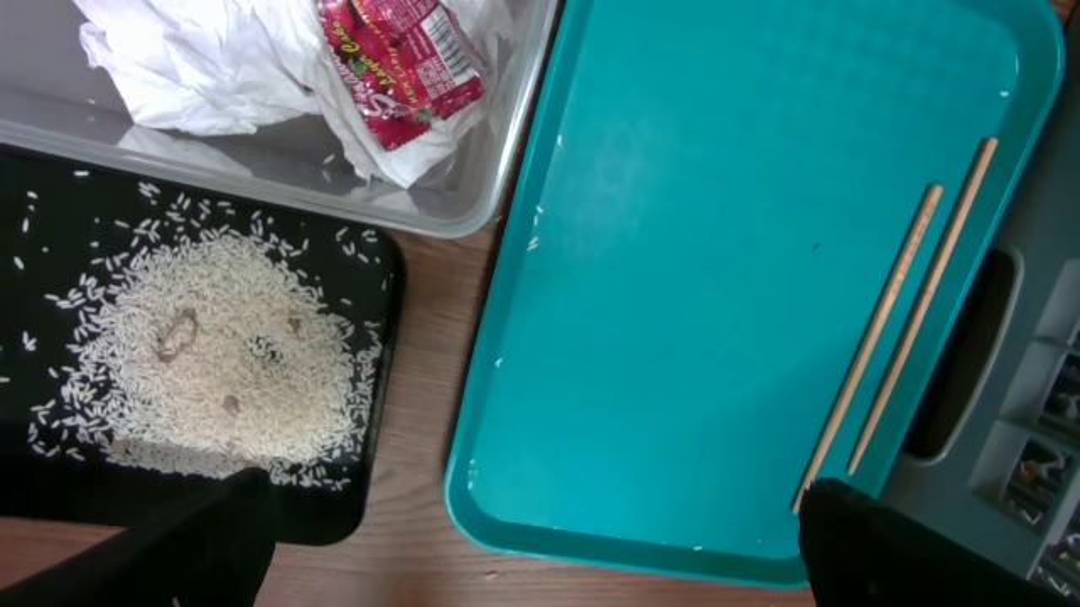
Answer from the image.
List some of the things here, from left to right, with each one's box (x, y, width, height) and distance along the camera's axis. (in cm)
clear plastic bin: [0, 0, 559, 238]; 26.8 cm
black tray: [0, 145, 407, 400]; 28.2 cm
white rice pile: [29, 226, 351, 263]; 30.9 cm
white crumpled tissue: [74, 0, 437, 187]; 25.6 cm
red snack wrapper: [316, 0, 168, 150]; 25.9 cm
teal plastic tray: [446, 0, 617, 588]; 33.2 cm
wooden chopstick: [793, 184, 150, 329]; 36.0 cm
wooden chopstick: [847, 138, 150, 337]; 34.5 cm
gray plastic case: [884, 19, 196, 575]; 33.3 cm

